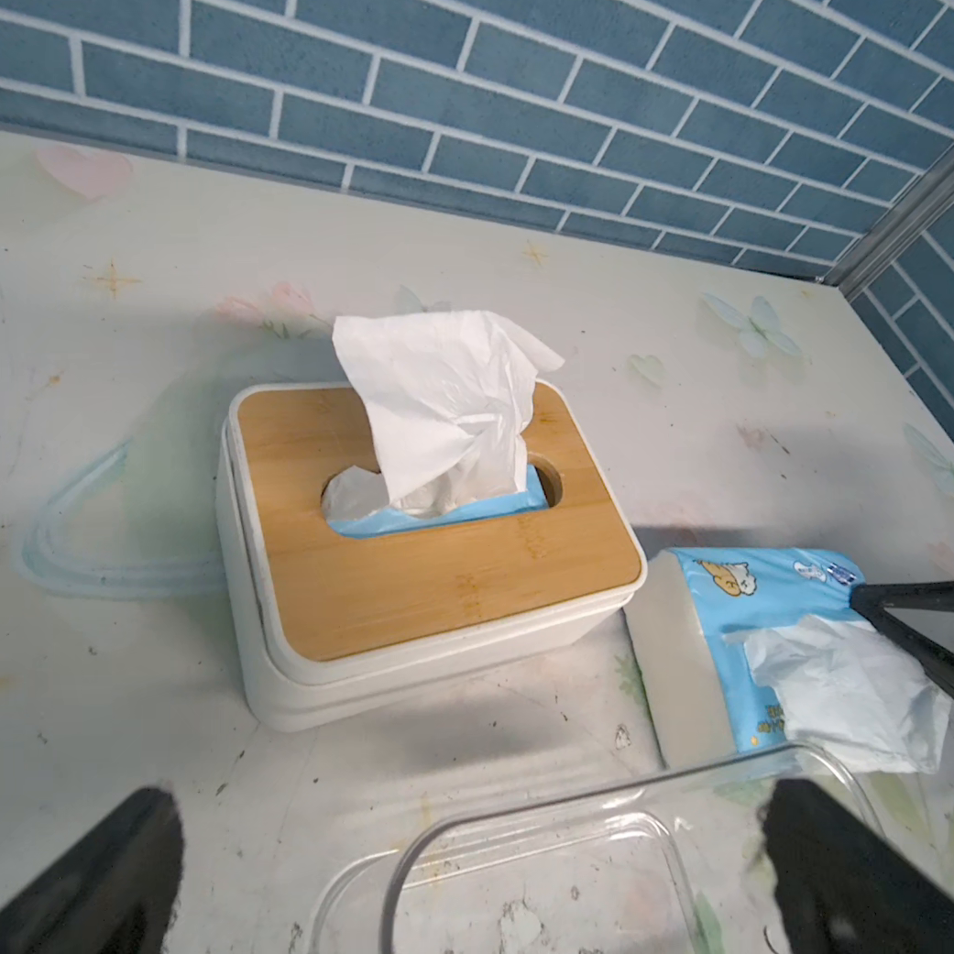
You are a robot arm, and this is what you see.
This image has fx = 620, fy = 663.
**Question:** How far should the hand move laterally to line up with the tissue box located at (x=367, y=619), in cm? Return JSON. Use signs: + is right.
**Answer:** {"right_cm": -3.9}

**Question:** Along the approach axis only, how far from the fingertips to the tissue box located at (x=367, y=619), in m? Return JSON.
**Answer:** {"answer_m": 0.112}

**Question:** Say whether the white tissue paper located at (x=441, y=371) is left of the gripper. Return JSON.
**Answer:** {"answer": true}

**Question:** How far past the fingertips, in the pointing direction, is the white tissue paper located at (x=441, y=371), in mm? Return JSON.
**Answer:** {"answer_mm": 142}

